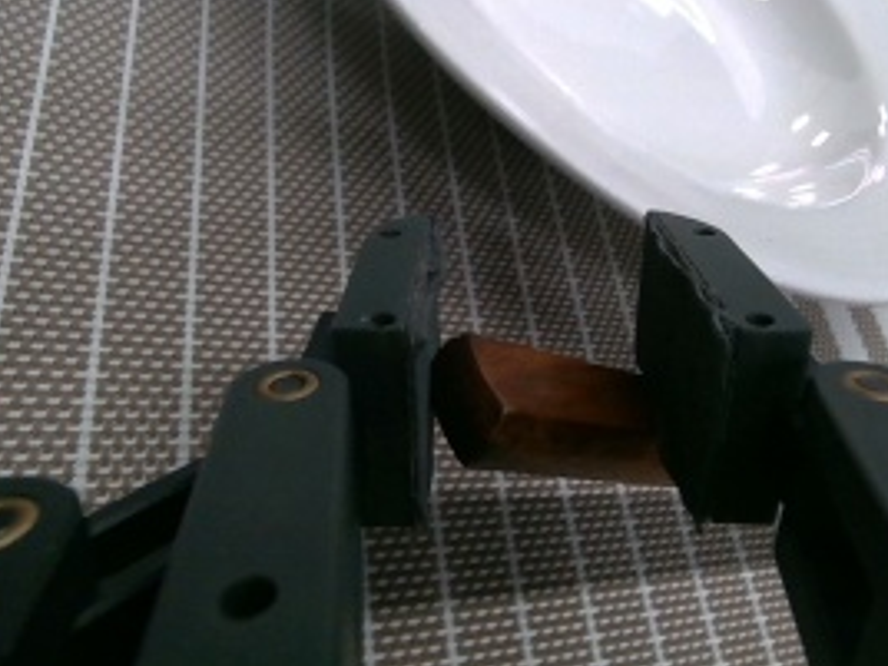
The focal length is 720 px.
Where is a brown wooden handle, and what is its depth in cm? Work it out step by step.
Pixel: (545, 405)
Endpoints: (545, 476), (559, 357)
Span in pixels = √((559 − 545)² + (476 − 357)²) = 120 px
Physical span ≈ 1.6 cm
Distance = focal length × physical span ÷ span in pixels = 720 × 1.6 ÷ 120 = 9.6 cm
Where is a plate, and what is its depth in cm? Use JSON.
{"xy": [654, 38], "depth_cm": 21.2}
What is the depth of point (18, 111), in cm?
11.6
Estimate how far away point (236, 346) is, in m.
0.114
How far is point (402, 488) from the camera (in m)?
0.080
